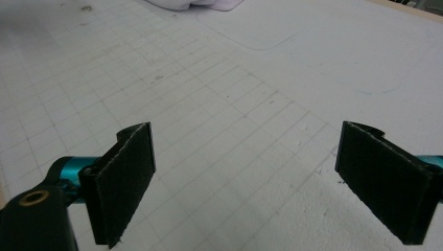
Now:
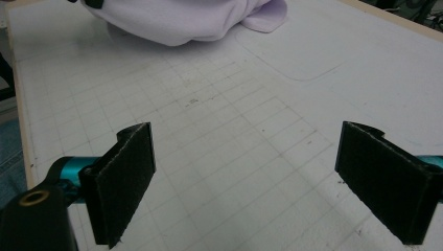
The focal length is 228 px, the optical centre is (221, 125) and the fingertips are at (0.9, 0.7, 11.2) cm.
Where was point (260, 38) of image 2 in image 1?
[220, 16]
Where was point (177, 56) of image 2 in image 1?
[140, 39]
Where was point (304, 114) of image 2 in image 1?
[265, 78]
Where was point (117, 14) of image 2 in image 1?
out of view
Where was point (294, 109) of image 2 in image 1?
[255, 75]
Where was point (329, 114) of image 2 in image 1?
[289, 75]
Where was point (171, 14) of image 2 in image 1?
out of view
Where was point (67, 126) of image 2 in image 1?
[29, 113]
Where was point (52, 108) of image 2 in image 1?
[12, 99]
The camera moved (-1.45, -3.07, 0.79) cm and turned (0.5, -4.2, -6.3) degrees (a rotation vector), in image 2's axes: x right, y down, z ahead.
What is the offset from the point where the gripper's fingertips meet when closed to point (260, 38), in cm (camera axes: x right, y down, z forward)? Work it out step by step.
Same point in image 1: (220, 16)
Lens distortion: small
Corrected for the turn = (220, 16) rotated by (-0.5, 4.2, 6.3) degrees = (249, 19)
Shift in y = 19 - 38 = -19 px
Pixels from centre = 19 - 125 = -106 px
Depth = (focal length * move down - pixels from centre * move ahead) / shift = (228 * (-3.07) - (-106) * 0.79) / (-19) = (-699.96 - (-83.74)) / (-19) = -616.22 / (-19) = 32.4 cm
Right of the camera = (x - centre x) * depth / focal length = (260 - 221) * 32.4 / 228 = 5.5 cm
Down from the camera = (y - centre y) * depth / focal length = (38 - 125) * 32.4 / 228 = -12.4 cm
Offset = (right, down, depth) - fingertips = (5.5, -12.4, 32.4) - (0.9, 0.7, 11.2) = (4.6, -13.1, 21.2) cm
If I closed now, would that point be between the fingertips? no
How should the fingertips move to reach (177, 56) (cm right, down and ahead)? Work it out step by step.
Same point in image 1: (140, 39)
Lens distortion: small
Corrected for the turn = (140, 39) rotated by (-0.5, 4.2, 6.3) degrees = (168, 36)
Shift in y = 36 - 56 = -20 px
Pixels from centre = 36 - 125 = -89 px
Depth = (focal length * move down - pixels from centre * move ahead) / shift = (228 * (-3.07) - (-89) * 0.79) / (-20) = (-699.96 - (-70.31)) / (-20) = -629.65 / (-20) = 31.5 cm
Right of the camera = (x - centre x) * depth / focal length = (177 - 221) * 31.5 / 228 = -6.1 cm
Down from the camera = (y - centre y) * depth / focal length = (56 - 125) * 31.5 / 228 = -9.5 cm
Offset = (right, down, depth) - fingertips = (-6.1, -9.5, 31.5) - (0.9, 0.7, 11.2) = (-7.0, -10.2, 20.3) cm
If I closed now, would that point be between the fingertips? no
